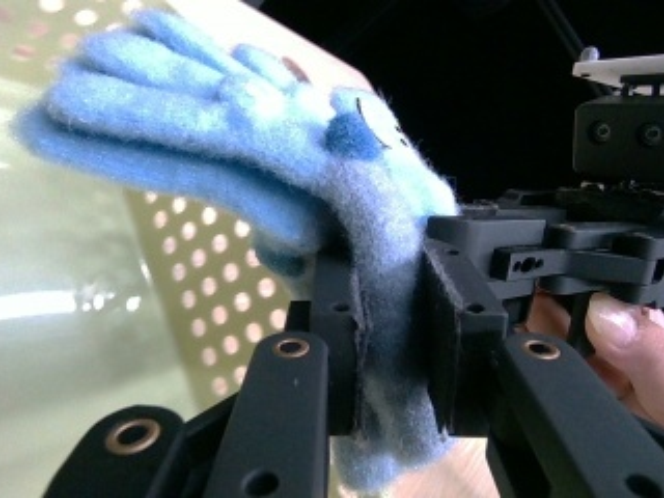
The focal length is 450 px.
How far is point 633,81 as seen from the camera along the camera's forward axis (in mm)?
172

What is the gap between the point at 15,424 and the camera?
0.17 m

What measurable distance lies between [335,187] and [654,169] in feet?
0.49

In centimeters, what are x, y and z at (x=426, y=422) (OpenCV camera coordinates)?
(1.7, 3.1, 8.0)

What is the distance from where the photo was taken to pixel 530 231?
131 millimetres

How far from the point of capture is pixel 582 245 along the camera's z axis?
0.13 meters

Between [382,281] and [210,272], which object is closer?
[382,281]

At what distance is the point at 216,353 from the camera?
0.22m

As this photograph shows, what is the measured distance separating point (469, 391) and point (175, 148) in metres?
0.07

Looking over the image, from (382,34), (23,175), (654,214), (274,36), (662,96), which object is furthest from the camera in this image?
(382,34)

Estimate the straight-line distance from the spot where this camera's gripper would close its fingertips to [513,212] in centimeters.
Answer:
6.0

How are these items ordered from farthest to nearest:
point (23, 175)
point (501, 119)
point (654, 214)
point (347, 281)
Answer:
point (501, 119), point (23, 175), point (654, 214), point (347, 281)

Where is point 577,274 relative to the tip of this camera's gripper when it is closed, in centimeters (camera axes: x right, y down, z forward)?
(5.8, 0.0, 1.6)

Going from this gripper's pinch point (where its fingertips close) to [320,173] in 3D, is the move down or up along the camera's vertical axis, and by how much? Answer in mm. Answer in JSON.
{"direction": "up", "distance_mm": 21}

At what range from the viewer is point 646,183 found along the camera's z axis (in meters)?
0.17

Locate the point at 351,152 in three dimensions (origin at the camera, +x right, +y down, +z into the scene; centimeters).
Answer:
(0.4, -1.8, 8.2)

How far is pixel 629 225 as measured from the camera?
0.466 feet

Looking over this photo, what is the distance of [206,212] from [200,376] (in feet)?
0.26

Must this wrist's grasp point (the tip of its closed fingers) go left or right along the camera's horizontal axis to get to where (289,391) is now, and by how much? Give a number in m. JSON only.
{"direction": "left", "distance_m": 0.019}

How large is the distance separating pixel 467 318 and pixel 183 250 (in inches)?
7.42

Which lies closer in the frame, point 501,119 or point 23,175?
point 23,175

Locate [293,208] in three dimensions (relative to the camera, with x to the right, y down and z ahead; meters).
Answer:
(-0.007, -0.008, 0.087)

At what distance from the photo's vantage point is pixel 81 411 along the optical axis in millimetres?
188

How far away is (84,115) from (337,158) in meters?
0.04

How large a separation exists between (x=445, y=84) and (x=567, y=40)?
0.36 metres

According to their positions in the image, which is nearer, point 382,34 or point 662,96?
point 662,96

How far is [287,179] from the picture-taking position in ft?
0.28
